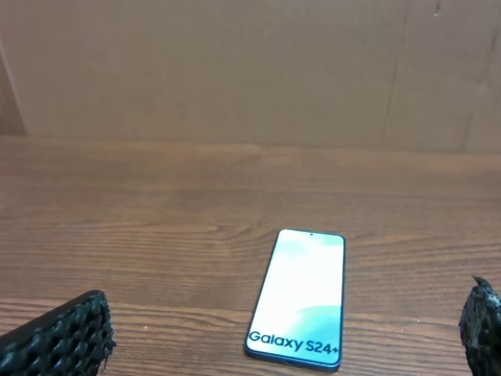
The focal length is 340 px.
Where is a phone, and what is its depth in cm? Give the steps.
Pixel: (299, 298)
Opposite edges: (260, 289), (343, 305)
Apparent size = √((343 − 260)² + (305 − 289)²) = 85 px
True size ≈ 7.5 cm
Distance = focal length × true size / apparent size = 340 × 7.5 / 85 = 30.0 cm
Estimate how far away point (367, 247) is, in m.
0.378
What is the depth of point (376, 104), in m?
0.576
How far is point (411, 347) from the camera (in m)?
0.271
